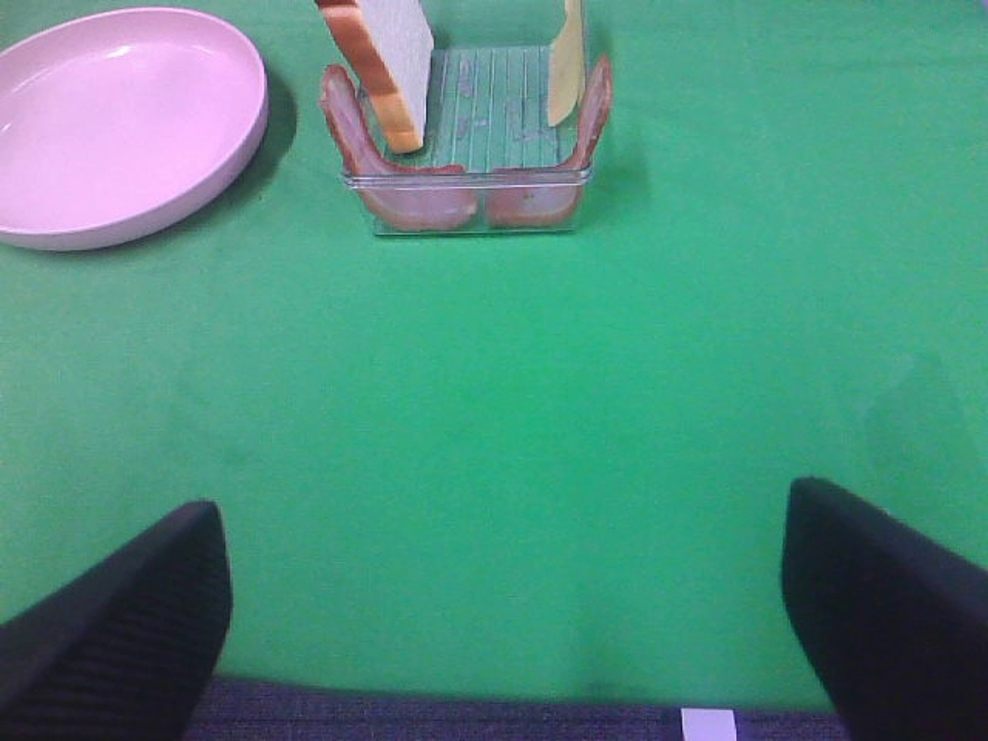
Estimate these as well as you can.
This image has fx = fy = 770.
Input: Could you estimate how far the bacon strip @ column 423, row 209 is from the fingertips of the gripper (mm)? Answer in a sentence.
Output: The Euclidean distance from the gripper fingertips to the bacon strip @ column 423, row 209 is 318 millimeters.
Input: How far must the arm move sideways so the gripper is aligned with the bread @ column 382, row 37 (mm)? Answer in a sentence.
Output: Measured left/right from the fingertips, the bread @ column 382, row 37 sits 54 millimeters to the left.
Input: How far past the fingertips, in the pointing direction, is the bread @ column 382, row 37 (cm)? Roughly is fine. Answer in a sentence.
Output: Along the tool axis, the bread @ column 382, row 37 sits beyond the tool tip by 36 centimeters.
